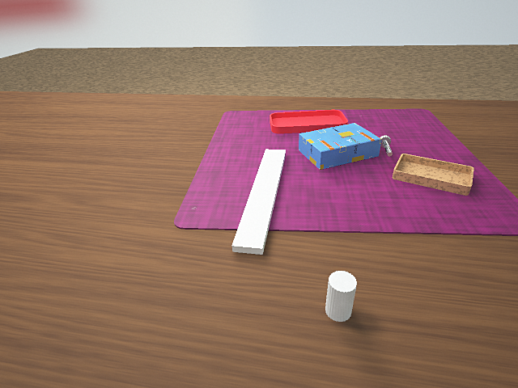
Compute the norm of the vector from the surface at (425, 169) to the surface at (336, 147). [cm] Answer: 9.9 centimetres
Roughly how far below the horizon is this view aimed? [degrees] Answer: 34 deg
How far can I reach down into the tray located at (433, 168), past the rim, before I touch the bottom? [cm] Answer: 0.9 centimetres
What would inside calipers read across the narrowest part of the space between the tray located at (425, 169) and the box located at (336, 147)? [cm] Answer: 2.5 centimetres
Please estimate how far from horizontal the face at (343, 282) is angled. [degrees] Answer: 0 deg
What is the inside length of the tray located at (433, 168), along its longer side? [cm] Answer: 6.8 centimetres
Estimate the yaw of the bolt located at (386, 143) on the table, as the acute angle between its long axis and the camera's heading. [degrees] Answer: 9 deg
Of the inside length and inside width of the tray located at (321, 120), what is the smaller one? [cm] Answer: 5.2 centimetres
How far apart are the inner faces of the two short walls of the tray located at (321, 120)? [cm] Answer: 10.3 centimetres
